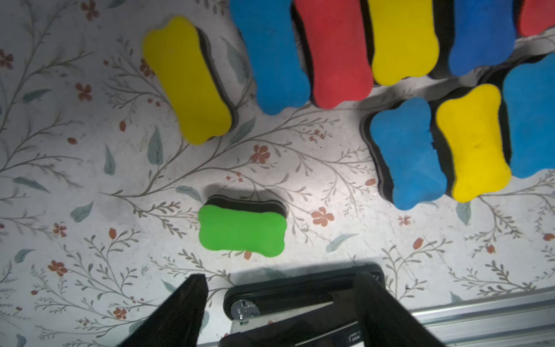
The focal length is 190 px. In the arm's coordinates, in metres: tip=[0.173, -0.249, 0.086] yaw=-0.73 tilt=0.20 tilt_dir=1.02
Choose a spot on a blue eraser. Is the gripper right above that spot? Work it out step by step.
Blue eraser: pixel (263, 20)
Where the gripper would land: (280, 221)
Gap right in the picture ≈ -0.009 m
Gap up in the picture ≈ 0.124 m
Picture right, in the arm's axes = (cos(yaw), sin(yaw)) = (cos(-0.73), sin(-0.73)) = (0.745, -0.667)
Picture up, in the arm's axes = (-sin(yaw), cos(yaw)) = (0.667, 0.745)
Move = gap right × picture right + gap up × picture up = -0.009 × (0.745, -0.667) + 0.124 × (0.667, 0.745) = (0.076, 0.098) m
Target = tip + move = (0.173, -0.249) + (0.076, 0.098) = (0.249, -0.151) m
Length of the move = √(0.076² + 0.098²) = 0.124 m
Lined up (within 0.02 m)? 0.124 ≥ 0.02, so no
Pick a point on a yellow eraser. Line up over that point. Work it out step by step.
Yellow eraser: pixel (467, 116)
Where the gripper would land: (280, 221)
Gap right in the picture ≈ 0.117 m
Gap up in the picture ≈ 0.073 m
Picture right, in the arm's axes = (cos(yaw), sin(yaw)) = (cos(-0.73), sin(-0.73)) = (0.745, -0.667)
Picture up, in the arm's axes = (-sin(yaw), cos(yaw)) = (0.667, 0.745)
Move = gap right × picture right + gap up × picture up = 0.117 × (0.745, -0.667) + 0.073 × (0.667, 0.745) = (0.136, -0.024) m
Target = tip + move = (0.173, -0.249) + (0.136, -0.024) = (0.309, -0.273) m
Length of the move = √(0.136² + (-0.024)²) = 0.138 m
Lined up to begin with (within 0.02 m)? 0.138 ≥ 0.02, so no
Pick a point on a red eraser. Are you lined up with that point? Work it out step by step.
Red eraser: pixel (332, 18)
Where the gripper would land: (280, 221)
Gap right in the picture ≈ 0.031 m
Gap up in the picture ≈ 0.124 m
Picture right, in the arm's axes = (cos(yaw), sin(yaw)) = (cos(-0.73), sin(-0.73)) = (0.745, -0.667)
Picture up, in the arm's axes = (-sin(yaw), cos(yaw)) = (0.667, 0.745)
Move = gap right × picture right + gap up × picture up = 0.031 × (0.745, -0.667) + 0.124 × (0.667, 0.745) = (0.106, 0.072) m
Target = tip + move = (0.173, -0.249) + (0.106, 0.072) = (0.279, -0.177) m
Length of the move = √(0.106² + 0.072²) = 0.128 m
Lined up (within 0.02 m)? 0.128 ≥ 0.02, so no
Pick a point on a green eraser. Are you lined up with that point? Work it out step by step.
Green eraser: pixel (240, 225)
Where the gripper would land: (280, 221)
Gap right in the picture ≈ -0.031 m
Gap up in the picture ≈ -0.004 m
Picture right, in the arm's axes = (cos(yaw), sin(yaw)) = (cos(-0.73), sin(-0.73)) = (0.745, -0.667)
Picture up, in the arm's axes = (-sin(yaw), cos(yaw)) = (0.667, 0.745)
Move = gap right × picture right + gap up × picture up = -0.031 × (0.745, -0.667) + (-0.004) × (0.667, 0.745) = (-0.026, 0.018) m
Target = tip + move = (0.173, -0.249) + (-0.026, 0.018) = (0.147, -0.231) m
Length of the move = √((-0.026)² + 0.018²) = 0.032 m
Lined up (within 0.02 m)? 0.032 ≥ 0.02, so no
